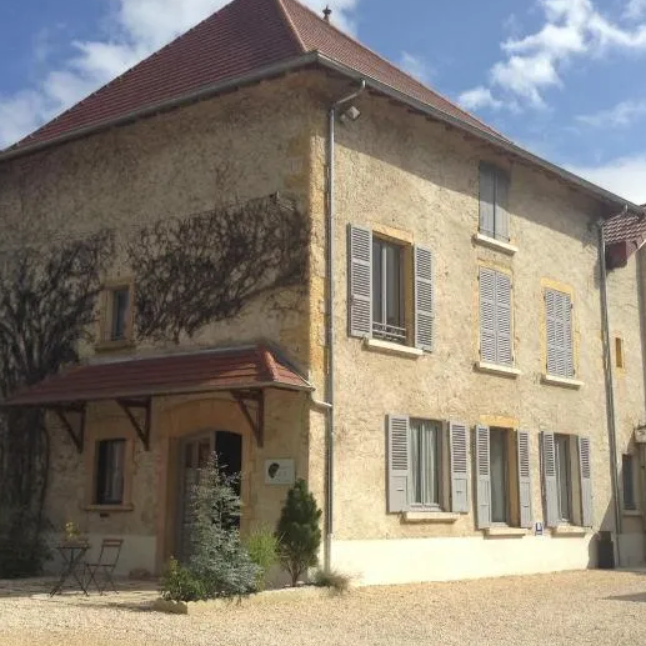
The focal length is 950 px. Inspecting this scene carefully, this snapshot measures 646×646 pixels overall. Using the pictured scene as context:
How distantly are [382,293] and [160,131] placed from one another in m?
4.15

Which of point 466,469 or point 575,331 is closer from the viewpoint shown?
point 466,469

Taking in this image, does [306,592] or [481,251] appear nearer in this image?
[306,592]

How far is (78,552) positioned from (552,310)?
8.92 metres

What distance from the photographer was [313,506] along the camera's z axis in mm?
11399

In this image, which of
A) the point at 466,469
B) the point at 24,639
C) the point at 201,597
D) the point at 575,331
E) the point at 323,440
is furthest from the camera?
the point at 575,331

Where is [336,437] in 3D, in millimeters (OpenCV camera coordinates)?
(176, 1470, 12143)

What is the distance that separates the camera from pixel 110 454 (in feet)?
46.3

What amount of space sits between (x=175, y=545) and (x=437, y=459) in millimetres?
3951

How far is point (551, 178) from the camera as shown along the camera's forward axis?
16891mm

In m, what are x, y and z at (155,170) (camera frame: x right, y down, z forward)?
(-2.51, -2.28, 14.25)

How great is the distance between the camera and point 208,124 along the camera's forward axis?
540 inches

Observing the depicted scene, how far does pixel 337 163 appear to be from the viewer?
510 inches

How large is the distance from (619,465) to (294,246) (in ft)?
28.4

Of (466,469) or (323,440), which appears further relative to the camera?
(466,469)

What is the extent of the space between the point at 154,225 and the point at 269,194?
2.18 meters

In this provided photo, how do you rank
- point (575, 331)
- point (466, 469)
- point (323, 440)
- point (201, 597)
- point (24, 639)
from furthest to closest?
point (575, 331), point (466, 469), point (323, 440), point (201, 597), point (24, 639)

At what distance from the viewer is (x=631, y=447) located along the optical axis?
59.9 feet

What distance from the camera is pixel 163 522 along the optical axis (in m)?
13.0

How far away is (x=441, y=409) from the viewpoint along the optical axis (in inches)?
547

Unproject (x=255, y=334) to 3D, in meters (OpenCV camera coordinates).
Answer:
(-0.89, 0.15, 12.55)

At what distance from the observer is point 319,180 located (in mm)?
12608

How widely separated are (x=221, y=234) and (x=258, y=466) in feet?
10.9
